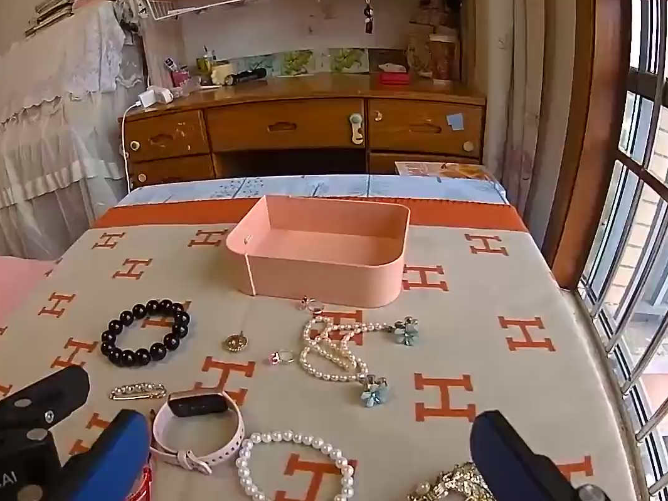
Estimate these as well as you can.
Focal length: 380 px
Q: Is it a mistake to think the pink watch is smaller in real life than the pink tray located at (338,252)? Answer in JSON.
A: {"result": "no"}
Q: On a crowded shelf, which would be easier to squeeze into a gap, the pink tray located at (338,252) or the pink watch? Answer in JSON.
A: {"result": "the pink watch"}
Q: If an object sitting exactly at the photo's centre swapped places with the pink watch, which way would that object move, left or right? Answer in JSON.
A: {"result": "left"}
